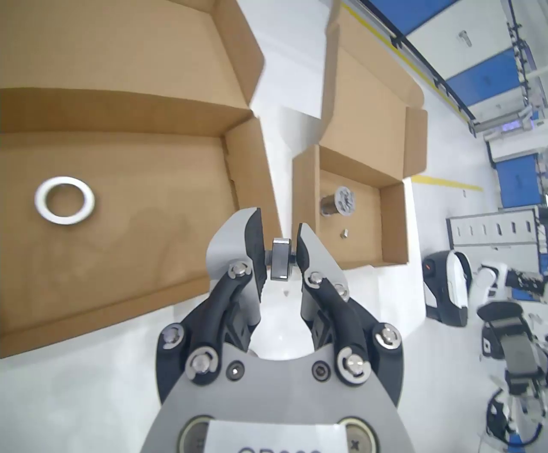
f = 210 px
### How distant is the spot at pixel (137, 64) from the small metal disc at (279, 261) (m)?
0.283m

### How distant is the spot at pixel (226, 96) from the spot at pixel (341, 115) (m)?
0.224m

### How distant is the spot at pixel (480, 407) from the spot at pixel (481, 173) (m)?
4.519m

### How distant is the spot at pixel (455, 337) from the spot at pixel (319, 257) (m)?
3.669m

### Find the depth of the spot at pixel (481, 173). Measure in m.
4.163m

